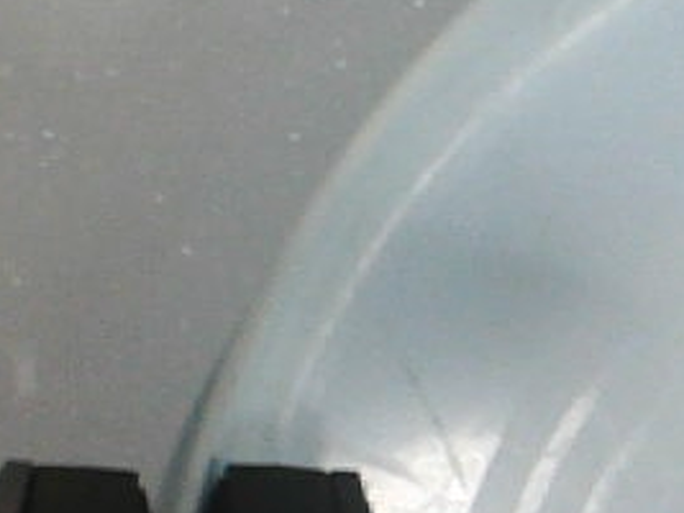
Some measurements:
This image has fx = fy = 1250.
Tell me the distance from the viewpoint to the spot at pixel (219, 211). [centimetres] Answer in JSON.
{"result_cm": 12.5}
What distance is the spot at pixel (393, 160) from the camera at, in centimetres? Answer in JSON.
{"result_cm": 12.5}
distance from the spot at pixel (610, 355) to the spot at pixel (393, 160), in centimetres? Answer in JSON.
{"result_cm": 3.0}
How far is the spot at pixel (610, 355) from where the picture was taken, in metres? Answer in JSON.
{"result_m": 0.132}
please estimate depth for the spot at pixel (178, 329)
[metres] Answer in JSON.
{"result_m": 0.126}
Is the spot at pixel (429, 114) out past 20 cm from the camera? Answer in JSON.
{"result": false}
